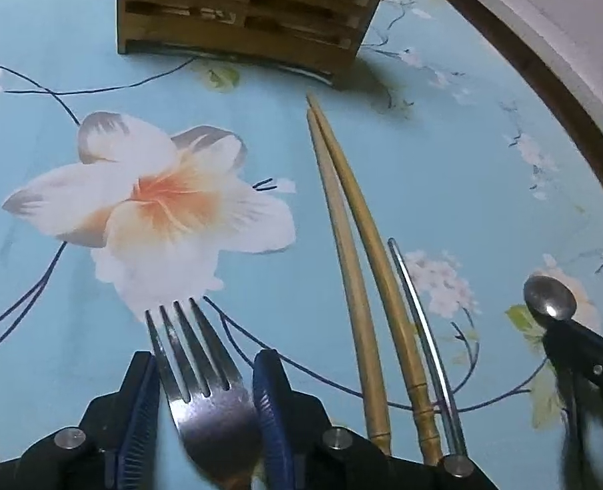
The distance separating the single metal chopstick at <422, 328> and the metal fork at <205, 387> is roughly 9 cm.
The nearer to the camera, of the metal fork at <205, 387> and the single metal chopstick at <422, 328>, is the metal fork.
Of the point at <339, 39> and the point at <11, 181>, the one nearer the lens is the point at <11, 181>.
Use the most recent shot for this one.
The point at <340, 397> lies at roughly 14 cm from the camera.
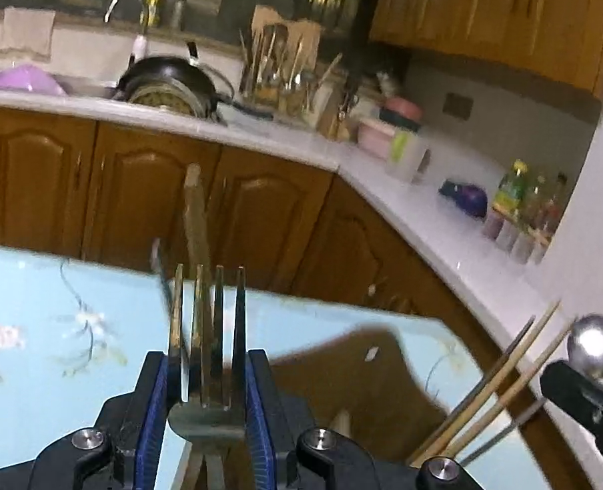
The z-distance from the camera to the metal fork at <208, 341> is 12 cm.
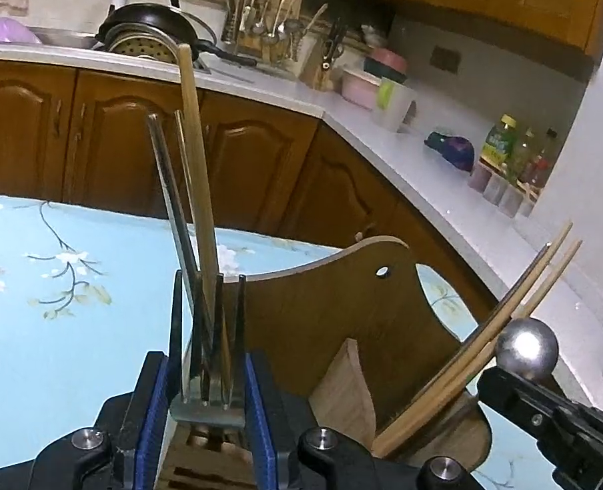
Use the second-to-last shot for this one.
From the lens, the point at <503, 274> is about 84 cm away.
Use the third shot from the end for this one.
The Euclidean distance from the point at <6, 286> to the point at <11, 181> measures 5 cm.
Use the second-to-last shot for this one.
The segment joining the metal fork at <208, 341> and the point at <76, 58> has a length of 162 cm.
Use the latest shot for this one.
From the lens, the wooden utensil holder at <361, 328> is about 19 cm away.
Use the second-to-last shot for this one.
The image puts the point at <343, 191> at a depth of 119 cm.
